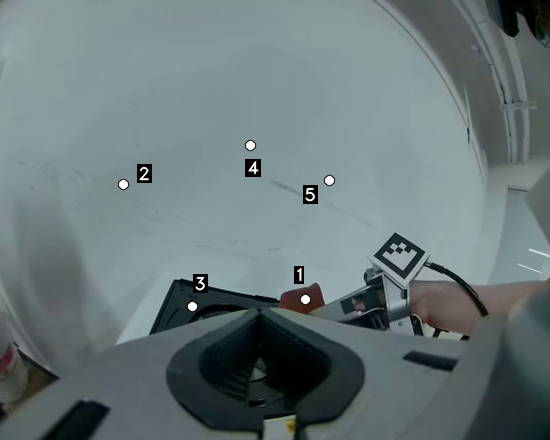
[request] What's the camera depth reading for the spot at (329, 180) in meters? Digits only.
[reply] 0.371
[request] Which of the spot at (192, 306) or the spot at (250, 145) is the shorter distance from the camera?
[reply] spot at (192, 306)
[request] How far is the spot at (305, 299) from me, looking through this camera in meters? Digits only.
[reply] 0.241
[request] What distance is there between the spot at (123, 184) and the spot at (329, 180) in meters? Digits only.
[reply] 0.436
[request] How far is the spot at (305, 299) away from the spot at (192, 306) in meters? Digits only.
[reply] 0.175
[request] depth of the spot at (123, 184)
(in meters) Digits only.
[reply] 0.230
